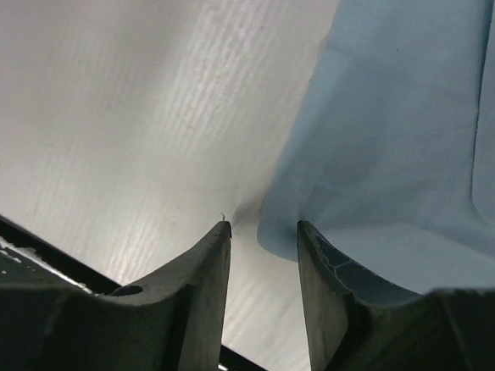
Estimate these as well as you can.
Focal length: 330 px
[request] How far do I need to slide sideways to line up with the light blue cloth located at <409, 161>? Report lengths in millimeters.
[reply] right by 58 mm
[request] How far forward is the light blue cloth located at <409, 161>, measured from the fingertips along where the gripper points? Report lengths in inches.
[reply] 0.4 in
